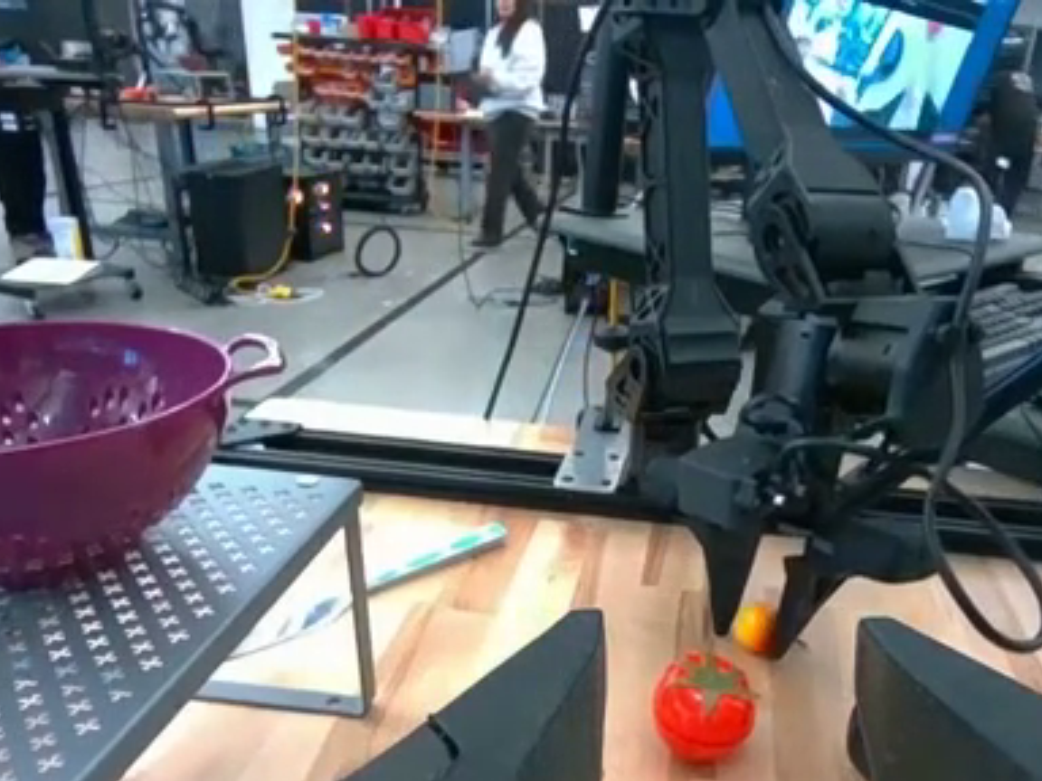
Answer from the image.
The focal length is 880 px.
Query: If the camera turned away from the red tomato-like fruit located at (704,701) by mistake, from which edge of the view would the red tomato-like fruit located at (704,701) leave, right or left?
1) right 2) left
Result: 1
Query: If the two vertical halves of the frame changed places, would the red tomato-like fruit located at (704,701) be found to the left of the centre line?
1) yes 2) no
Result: 1
